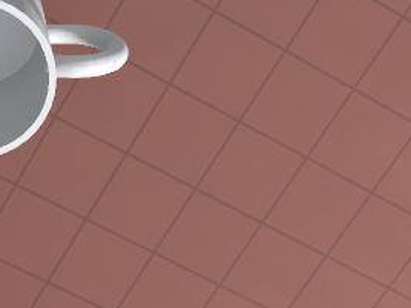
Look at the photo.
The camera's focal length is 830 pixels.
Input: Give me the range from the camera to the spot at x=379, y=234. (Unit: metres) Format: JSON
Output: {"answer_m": 0.534}
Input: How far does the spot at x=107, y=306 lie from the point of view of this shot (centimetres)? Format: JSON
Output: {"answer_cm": 51.2}
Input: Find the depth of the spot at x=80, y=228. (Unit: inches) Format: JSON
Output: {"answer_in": 19.3}
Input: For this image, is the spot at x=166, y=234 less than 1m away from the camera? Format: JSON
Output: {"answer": true}
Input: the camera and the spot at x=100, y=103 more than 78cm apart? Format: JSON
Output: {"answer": false}
